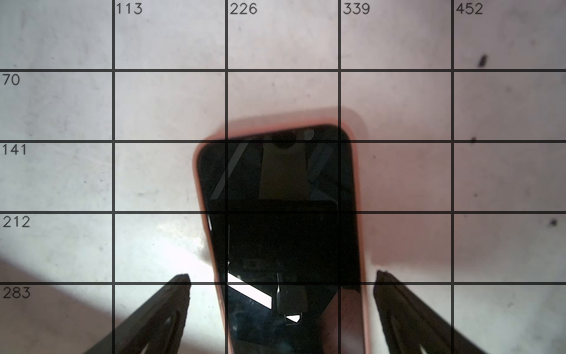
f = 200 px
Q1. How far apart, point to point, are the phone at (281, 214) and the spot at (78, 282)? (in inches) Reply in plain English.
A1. Measured point to point, the phone at (281, 214) and the spot at (78, 282) are 5.2in apart.

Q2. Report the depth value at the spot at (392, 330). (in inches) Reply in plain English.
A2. The spot at (392, 330) sits 3.2in from the camera.

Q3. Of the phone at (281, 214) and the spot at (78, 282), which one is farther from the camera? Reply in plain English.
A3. Checking the spot at (78, 282) against the phone at (281, 214), the farther from the camera turns out to be the spot at (78, 282).

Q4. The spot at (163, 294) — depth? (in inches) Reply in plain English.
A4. The spot at (163, 294) appears at a camera distance of 3.1in.

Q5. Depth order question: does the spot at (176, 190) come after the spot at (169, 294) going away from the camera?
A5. Yes.

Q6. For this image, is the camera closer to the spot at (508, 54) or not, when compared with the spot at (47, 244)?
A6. Yes.

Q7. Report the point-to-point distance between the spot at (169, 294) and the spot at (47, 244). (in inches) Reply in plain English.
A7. The spot at (47, 244) lies at a distance from the spot at (169, 294) of about 3.9in.

